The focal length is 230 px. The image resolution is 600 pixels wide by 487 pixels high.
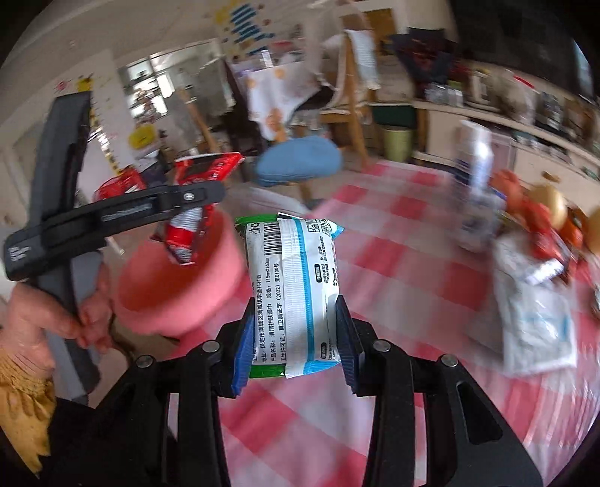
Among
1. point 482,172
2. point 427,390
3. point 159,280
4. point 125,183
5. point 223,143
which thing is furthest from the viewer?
point 125,183

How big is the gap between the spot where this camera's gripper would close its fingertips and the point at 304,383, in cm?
10.2

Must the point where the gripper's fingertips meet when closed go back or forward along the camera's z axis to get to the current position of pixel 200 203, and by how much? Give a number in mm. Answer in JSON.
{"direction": "forward", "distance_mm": 27}

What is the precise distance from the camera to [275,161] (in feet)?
2.120

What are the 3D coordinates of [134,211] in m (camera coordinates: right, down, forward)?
(-0.087, -0.018, 0.101)

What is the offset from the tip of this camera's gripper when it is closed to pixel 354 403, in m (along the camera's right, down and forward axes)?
(0.048, 0.097, 0.026)

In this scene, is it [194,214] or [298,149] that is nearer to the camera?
[194,214]

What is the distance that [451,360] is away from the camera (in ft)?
0.205

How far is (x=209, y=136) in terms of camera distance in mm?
1422

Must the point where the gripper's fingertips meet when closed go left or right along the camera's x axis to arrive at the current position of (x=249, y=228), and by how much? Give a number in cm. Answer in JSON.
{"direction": "left", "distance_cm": 2.8}

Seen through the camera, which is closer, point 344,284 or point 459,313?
point 459,313

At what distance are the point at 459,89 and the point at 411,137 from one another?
481 millimetres

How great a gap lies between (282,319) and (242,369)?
3.3 centimetres

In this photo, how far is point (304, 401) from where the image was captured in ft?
0.546

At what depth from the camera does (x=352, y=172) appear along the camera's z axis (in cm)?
140.3

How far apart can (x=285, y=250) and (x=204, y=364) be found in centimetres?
7.0

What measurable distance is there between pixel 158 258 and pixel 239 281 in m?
0.181

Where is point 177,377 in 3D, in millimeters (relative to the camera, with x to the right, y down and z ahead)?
(-42, 47, 64)

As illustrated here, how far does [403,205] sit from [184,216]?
312mm

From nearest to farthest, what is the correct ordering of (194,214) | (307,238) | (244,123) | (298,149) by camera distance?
1. (307,238)
2. (194,214)
3. (298,149)
4. (244,123)

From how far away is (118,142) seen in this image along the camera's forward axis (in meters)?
2.098

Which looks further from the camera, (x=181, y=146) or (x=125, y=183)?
(x=181, y=146)

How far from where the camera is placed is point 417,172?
0.404m

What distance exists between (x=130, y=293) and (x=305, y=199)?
610 millimetres

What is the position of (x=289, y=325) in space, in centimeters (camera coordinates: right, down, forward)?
(-0.3, 3.8, 10.2)

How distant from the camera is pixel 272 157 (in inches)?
25.40

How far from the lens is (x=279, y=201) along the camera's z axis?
1.313ft
